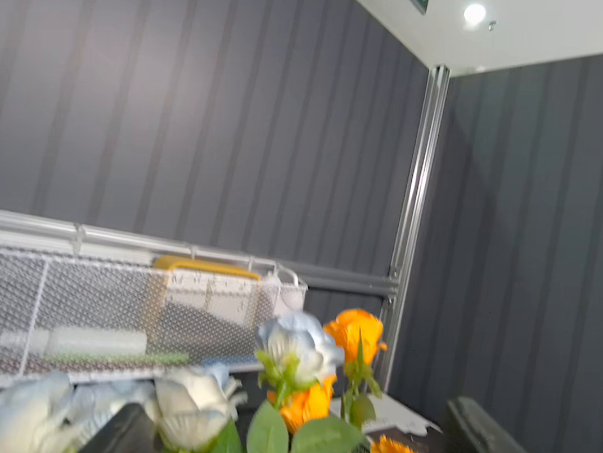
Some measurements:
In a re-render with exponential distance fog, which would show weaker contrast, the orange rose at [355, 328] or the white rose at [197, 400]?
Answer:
the orange rose
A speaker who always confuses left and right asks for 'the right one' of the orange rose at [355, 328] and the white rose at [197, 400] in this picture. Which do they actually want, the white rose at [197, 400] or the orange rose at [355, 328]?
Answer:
the white rose
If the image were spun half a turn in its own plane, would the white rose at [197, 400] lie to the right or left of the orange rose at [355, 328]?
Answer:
right
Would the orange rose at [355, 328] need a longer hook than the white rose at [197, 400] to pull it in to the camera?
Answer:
yes
